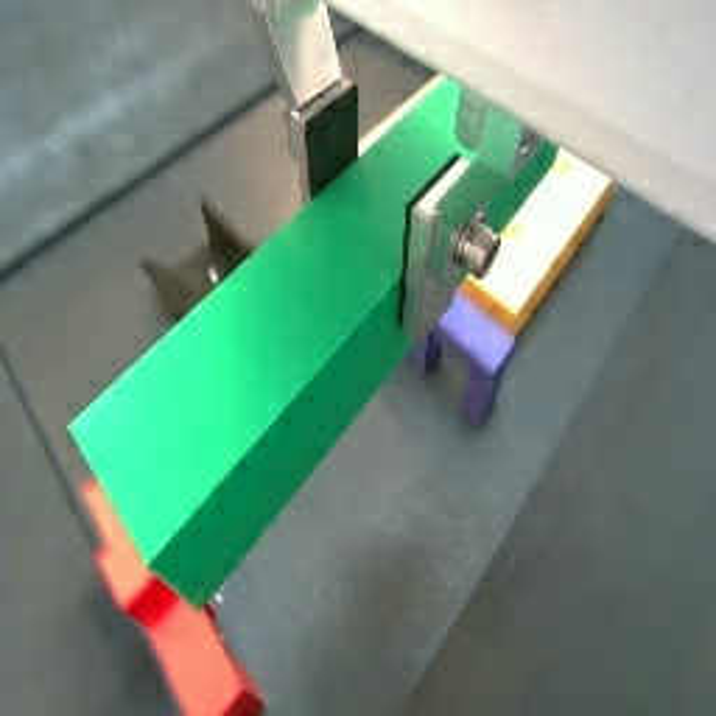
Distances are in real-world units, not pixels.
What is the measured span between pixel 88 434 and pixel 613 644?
0.28 m

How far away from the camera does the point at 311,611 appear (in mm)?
332

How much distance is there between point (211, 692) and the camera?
0.25 metres

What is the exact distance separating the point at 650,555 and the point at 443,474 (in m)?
0.15

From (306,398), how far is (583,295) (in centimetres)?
44.3

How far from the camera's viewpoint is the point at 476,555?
1.135 ft

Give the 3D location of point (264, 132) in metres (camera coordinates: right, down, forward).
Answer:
(-0.120, -0.237, 0.611)

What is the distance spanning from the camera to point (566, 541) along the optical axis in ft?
0.99

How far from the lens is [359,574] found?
1.123 feet

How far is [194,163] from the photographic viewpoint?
586 millimetres

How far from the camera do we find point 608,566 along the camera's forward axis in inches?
10.89

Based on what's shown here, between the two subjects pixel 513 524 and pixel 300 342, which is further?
pixel 513 524

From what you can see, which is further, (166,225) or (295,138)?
(166,225)

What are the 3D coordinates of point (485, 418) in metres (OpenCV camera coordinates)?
(0.123, 0.041, 0.396)

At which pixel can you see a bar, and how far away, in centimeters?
(549, 241), 42.1 centimeters

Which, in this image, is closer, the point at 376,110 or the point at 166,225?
the point at 166,225

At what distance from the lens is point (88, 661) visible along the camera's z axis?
31.0cm

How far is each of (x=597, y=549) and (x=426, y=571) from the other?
0.12 meters
